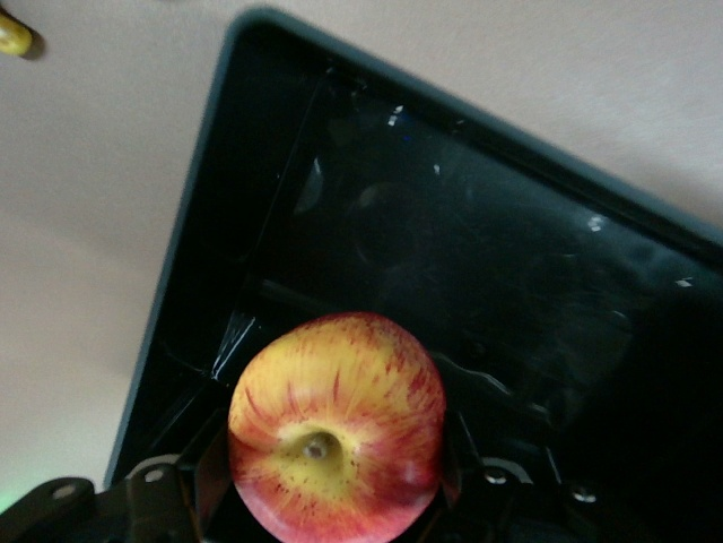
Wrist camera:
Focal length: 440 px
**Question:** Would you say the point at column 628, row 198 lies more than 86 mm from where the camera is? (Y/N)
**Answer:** Y

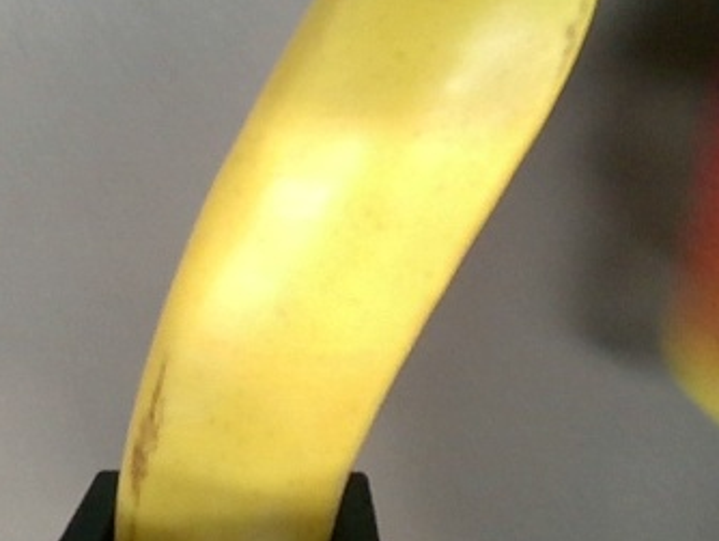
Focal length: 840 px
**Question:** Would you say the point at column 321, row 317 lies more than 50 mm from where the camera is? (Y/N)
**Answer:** Y

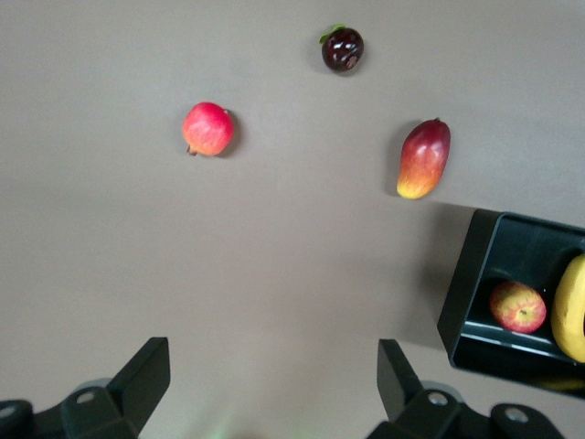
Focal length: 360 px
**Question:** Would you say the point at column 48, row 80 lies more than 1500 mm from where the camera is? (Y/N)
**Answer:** N

